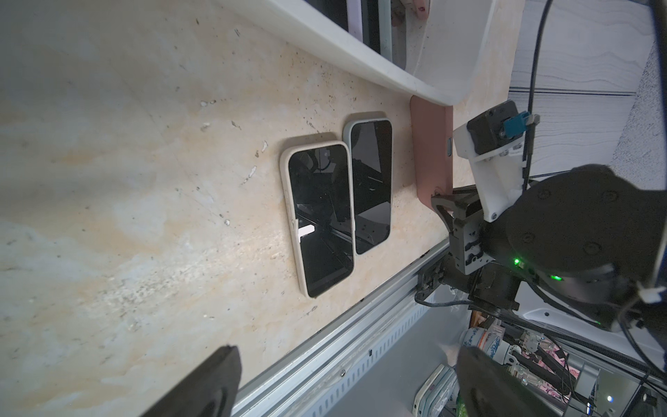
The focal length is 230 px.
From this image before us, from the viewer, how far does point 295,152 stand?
198 millimetres

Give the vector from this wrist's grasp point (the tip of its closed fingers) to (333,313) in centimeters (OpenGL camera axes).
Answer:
(-0.9, -6.0, -20.1)

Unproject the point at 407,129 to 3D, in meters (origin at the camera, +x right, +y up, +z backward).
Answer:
(0.089, 0.113, -0.310)

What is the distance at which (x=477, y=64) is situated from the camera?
0.231 m

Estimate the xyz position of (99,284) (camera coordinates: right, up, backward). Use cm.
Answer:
(-14.6, -3.6, -14.0)

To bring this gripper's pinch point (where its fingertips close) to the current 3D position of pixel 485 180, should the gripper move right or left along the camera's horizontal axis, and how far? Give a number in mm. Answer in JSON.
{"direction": "right", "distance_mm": 131}

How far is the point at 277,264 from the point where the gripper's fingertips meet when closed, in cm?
14.1

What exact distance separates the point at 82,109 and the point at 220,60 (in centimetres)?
7.8

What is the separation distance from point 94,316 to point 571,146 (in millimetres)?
806

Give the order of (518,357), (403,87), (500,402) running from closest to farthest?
(500,402), (403,87), (518,357)

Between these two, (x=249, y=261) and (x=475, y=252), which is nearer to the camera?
(x=249, y=261)

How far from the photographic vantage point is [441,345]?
62.2 centimetres

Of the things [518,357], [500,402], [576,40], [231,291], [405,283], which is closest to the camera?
[500,402]

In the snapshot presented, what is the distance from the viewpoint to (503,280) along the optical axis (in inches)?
15.68

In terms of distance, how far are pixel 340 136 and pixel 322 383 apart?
28.7 centimetres

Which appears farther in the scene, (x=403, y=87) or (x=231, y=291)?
(x=231, y=291)

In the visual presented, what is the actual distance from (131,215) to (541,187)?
0.278m

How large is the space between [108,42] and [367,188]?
0.220m

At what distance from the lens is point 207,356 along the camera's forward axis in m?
0.196

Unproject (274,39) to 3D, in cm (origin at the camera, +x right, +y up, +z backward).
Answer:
(-4.9, 12.7, -17.4)

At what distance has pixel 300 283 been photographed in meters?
0.241

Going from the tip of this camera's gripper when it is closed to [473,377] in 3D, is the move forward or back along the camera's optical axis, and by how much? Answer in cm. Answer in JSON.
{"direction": "back", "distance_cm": 1.8}

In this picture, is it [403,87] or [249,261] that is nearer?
[403,87]

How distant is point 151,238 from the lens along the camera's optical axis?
15.2cm

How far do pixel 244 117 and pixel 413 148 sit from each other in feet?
0.767

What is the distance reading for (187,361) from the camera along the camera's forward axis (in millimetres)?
185

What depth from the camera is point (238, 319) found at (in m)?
0.208
